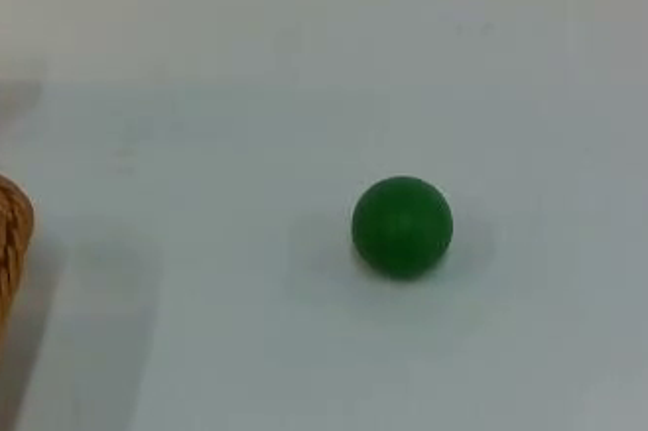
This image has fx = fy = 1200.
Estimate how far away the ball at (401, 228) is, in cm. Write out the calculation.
Physical span ≈ 4.5 cm
Opposite edges: (401, 176), (401, 280)
Apparent span = 280 - 176 = 104 px
Distance = focal length × physical span / apparent span = 1200 × 4.5 / 104 = 51.9 cm
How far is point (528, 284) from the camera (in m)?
0.530
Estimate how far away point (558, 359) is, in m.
0.502
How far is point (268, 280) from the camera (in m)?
0.544
